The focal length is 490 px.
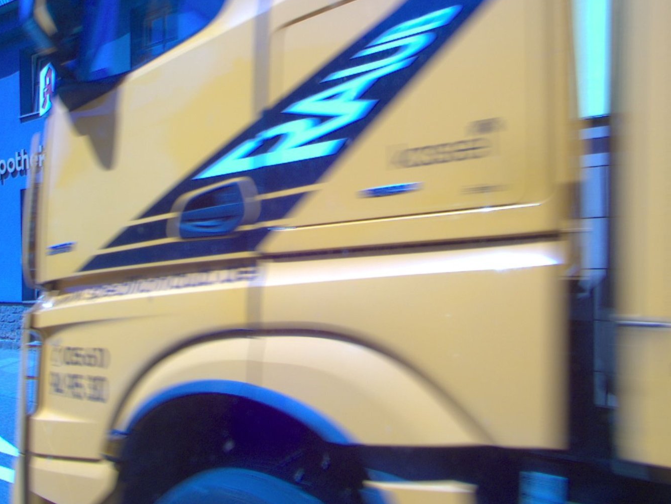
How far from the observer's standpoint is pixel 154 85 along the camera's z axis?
1.53 meters

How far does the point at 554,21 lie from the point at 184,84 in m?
1.00

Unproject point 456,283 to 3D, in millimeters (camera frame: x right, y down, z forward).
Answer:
(365, 93, 1520)

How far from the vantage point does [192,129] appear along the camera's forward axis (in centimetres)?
163

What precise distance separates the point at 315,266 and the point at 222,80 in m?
0.61

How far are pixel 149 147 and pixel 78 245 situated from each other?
0.57m

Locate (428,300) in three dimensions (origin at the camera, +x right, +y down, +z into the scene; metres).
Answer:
(0.29, 0.15, 1.58)

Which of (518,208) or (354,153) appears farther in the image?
(354,153)

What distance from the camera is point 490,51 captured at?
3.95 ft

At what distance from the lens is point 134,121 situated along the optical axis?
5.43ft

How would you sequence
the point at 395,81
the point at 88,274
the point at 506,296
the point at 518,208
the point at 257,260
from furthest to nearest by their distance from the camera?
1. the point at 88,274
2. the point at 395,81
3. the point at 506,296
4. the point at 257,260
5. the point at 518,208

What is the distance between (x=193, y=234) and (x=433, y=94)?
31.8 inches

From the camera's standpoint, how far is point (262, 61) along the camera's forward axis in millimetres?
1199

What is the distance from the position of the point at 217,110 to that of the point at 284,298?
617 millimetres

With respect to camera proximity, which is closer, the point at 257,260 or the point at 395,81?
the point at 257,260

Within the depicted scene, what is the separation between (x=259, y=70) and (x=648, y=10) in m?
0.86

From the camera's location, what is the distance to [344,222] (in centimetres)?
163

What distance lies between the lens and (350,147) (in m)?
1.33

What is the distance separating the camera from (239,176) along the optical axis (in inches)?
51.1

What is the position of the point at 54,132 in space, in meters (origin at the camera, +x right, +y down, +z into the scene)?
(-1.19, -0.49, 2.03)

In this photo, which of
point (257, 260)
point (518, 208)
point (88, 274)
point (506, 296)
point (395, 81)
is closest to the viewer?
point (518, 208)

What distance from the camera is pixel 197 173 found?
1.59 m

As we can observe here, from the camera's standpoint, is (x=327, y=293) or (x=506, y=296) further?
(x=327, y=293)
